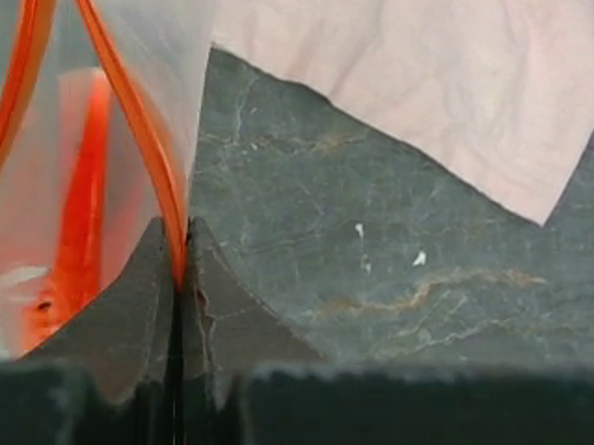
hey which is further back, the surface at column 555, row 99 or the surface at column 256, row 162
The surface at column 555, row 99 lies farther out.
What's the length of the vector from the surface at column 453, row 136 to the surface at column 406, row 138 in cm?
Roughly 3.3 cm in a straight line.
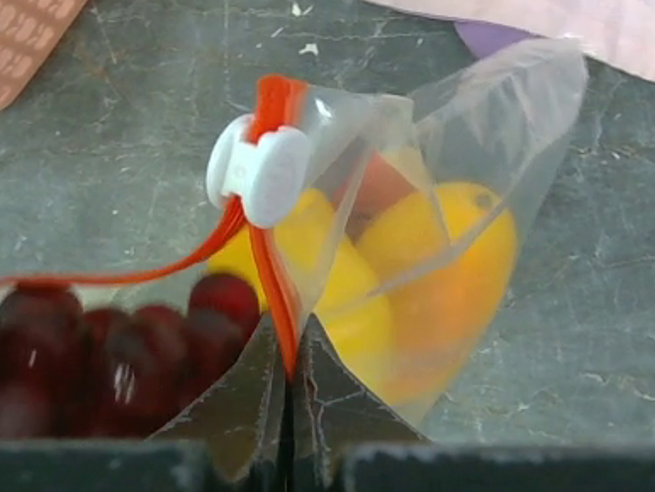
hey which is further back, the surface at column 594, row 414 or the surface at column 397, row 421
The surface at column 594, row 414 lies farther out.
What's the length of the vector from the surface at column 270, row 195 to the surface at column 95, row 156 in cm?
Roughly 33.1 cm in a straight line.
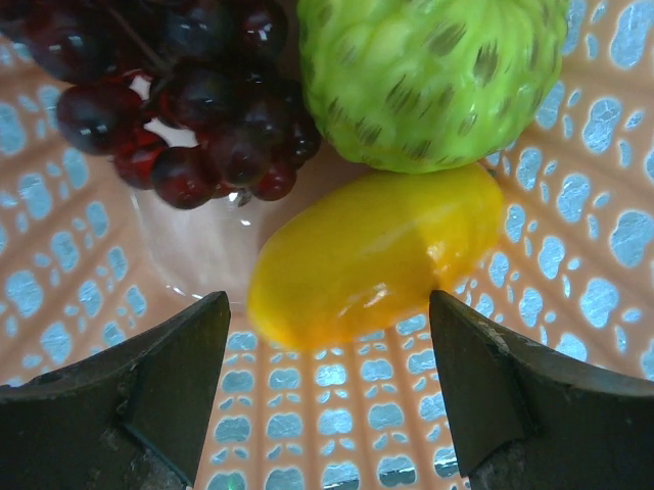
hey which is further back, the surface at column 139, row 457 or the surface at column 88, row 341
The surface at column 88, row 341 lies farther out.
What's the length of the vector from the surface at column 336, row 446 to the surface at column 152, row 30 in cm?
Roughly 15.7 cm in a straight line.
